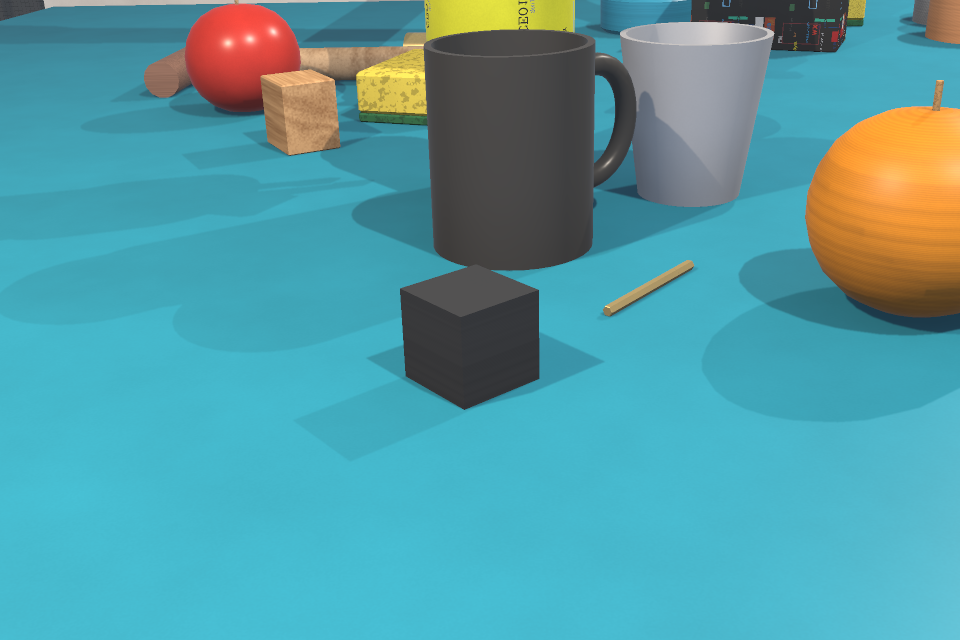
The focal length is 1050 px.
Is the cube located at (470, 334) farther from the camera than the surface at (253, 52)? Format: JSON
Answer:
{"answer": false}
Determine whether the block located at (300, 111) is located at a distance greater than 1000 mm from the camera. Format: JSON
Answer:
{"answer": false}
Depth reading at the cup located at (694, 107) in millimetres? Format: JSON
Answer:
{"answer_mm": 482}
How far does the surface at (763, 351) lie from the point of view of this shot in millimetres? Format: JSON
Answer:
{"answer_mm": 360}
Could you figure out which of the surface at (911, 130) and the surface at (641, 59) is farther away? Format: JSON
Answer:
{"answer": "surface at (641, 59)"}
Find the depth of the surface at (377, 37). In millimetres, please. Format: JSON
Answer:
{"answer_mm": 1027}
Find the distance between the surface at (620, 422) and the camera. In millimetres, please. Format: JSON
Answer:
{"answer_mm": 318}
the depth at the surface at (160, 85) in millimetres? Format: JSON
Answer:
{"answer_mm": 785}
